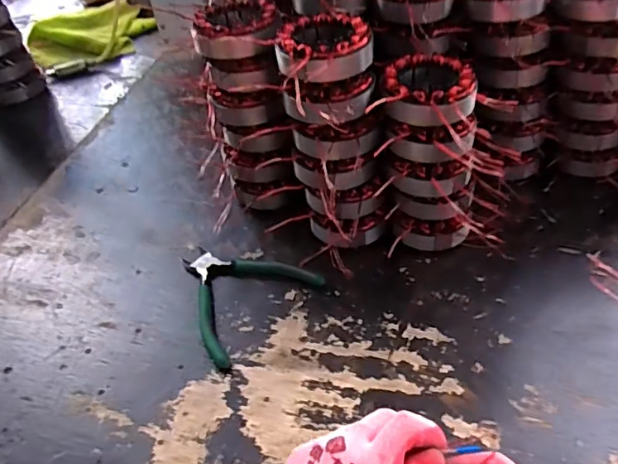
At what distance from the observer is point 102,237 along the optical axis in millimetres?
640

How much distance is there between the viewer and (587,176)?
2.043ft

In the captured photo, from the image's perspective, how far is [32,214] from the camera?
2.181ft

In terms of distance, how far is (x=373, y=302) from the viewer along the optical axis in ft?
1.77

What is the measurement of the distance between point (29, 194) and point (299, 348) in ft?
1.38

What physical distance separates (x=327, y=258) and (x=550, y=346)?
0.746 ft

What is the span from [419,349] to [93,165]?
0.49 meters

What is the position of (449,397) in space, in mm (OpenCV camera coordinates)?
(118, 137, 459)

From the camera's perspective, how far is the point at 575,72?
0.56 metres

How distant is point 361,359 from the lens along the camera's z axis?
495 mm

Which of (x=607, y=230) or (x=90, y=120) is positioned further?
(x=90, y=120)

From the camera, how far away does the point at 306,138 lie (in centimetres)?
51.3

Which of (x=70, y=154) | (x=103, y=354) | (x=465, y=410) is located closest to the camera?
(x=465, y=410)

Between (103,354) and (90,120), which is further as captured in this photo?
(90,120)

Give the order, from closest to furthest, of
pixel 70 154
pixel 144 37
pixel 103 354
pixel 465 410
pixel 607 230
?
1. pixel 465 410
2. pixel 103 354
3. pixel 607 230
4. pixel 70 154
5. pixel 144 37

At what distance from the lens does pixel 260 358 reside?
505mm

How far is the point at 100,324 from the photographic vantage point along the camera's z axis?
547mm

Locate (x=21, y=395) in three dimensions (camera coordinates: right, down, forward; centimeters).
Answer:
(-24.7, 14.0, 49.7)

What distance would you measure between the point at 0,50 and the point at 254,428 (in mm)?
676

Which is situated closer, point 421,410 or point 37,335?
point 421,410

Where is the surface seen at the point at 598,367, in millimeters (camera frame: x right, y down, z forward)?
(252, 117, 467)

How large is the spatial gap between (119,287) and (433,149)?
0.35 metres

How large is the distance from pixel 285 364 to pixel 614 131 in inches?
17.05
